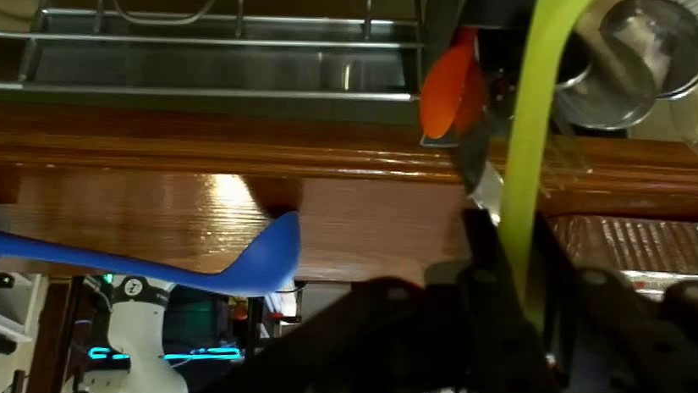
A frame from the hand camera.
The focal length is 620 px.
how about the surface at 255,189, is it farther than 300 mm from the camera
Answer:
yep
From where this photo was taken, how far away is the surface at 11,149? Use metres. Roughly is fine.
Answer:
0.41
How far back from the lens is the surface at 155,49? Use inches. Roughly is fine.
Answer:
16
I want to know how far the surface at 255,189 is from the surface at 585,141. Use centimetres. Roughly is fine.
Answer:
24
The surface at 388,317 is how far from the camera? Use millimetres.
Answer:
112
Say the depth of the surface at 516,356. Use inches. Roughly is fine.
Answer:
4
